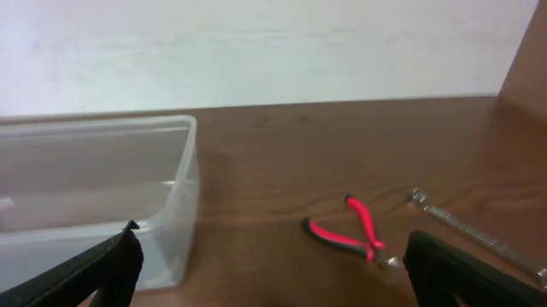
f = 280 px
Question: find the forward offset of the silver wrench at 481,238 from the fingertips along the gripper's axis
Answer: The silver wrench at 481,238 is 161 mm ahead.

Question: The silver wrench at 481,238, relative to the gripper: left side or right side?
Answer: My answer: right.

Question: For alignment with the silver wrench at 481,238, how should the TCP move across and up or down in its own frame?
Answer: It's 226 mm right and 137 mm down in the gripper's frame.

